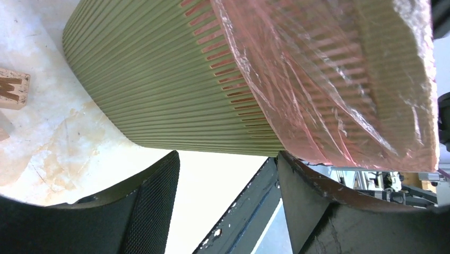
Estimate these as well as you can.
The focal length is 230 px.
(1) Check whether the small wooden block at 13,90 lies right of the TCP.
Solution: No.
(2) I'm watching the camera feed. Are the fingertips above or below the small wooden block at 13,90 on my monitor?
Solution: Below.
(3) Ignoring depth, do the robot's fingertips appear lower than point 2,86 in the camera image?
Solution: Yes.
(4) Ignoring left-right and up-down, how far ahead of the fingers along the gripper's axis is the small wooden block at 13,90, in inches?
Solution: 2.7
